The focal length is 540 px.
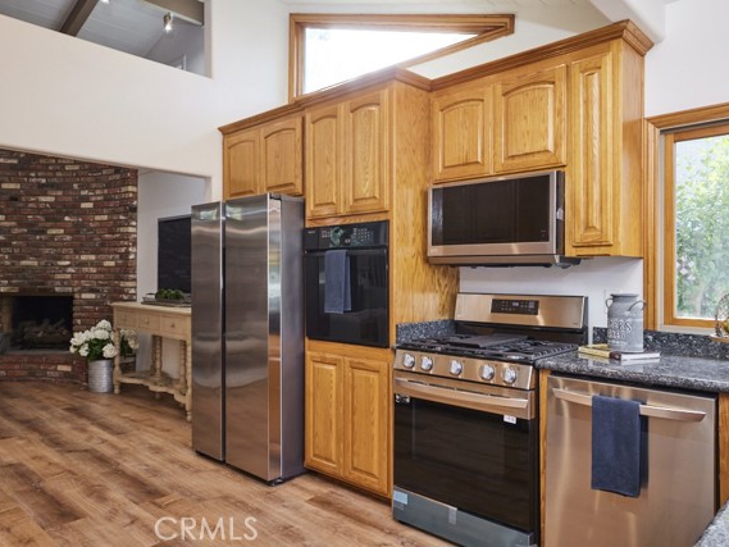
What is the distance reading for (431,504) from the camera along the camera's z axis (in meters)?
2.65

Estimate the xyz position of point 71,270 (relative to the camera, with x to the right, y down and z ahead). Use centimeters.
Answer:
(-339, -3, 637)

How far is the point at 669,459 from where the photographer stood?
77.9 inches

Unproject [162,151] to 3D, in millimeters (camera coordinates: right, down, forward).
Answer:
(-1437, -865, 3901)

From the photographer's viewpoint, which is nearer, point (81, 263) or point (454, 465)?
point (454, 465)

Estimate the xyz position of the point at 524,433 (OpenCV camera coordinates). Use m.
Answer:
(0.69, 0.69, 2.33)

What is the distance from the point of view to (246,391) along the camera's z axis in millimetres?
3367

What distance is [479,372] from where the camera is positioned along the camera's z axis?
2455mm

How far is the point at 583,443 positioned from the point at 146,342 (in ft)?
17.0

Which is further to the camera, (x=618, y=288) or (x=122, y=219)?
(x=122, y=219)

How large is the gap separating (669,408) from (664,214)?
1.10 m

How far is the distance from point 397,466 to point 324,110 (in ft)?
6.83

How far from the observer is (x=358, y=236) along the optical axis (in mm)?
3050

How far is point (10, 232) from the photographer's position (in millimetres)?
6377

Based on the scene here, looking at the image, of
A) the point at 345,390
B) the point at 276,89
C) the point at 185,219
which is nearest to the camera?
the point at 345,390

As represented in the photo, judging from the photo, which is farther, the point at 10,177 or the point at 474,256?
the point at 10,177

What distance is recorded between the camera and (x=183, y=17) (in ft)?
14.6

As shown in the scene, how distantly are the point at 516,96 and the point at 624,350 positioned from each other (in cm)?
134

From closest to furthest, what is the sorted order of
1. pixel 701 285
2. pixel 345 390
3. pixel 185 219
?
1. pixel 701 285
2. pixel 345 390
3. pixel 185 219

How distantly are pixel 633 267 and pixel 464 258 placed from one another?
0.83 meters

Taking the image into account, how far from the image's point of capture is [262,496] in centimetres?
309

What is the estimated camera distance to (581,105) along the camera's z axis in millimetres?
2527

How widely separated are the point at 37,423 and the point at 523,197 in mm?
4290
